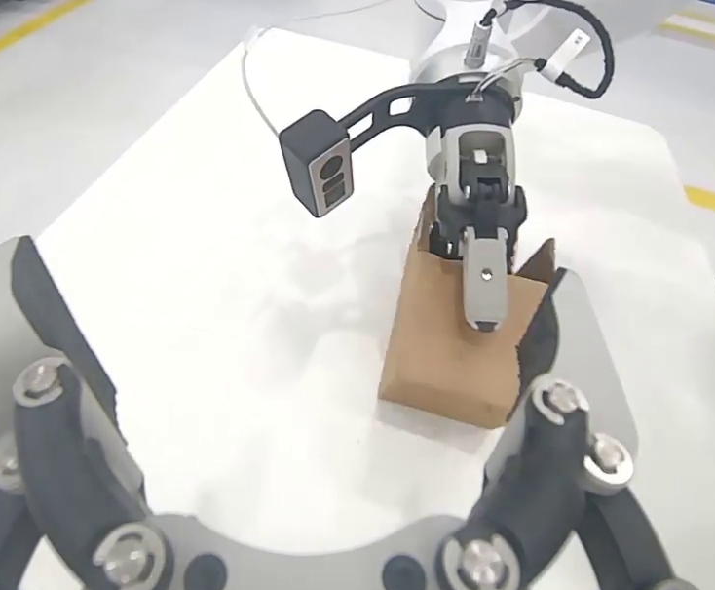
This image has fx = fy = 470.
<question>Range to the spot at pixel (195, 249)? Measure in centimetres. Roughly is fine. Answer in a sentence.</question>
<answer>The distance between the lens and the spot at pixel (195, 249) is 39 cm.</answer>
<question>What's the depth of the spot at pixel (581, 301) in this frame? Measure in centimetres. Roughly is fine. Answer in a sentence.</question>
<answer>In camera coordinates, the spot at pixel (581, 301) has a depth of 11 cm.</answer>
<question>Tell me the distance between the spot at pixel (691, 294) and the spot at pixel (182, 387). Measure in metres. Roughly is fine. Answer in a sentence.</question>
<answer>The direct distance between the spot at pixel (691, 294) and the spot at pixel (182, 387) works out to 0.46 m.</answer>
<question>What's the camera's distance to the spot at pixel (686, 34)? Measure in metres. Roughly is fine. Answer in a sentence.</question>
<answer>The depth of the spot at pixel (686, 34) is 2.49 m.</answer>
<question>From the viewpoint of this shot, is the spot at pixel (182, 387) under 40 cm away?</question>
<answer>Yes.</answer>
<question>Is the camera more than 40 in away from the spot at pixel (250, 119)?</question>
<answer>No.</answer>
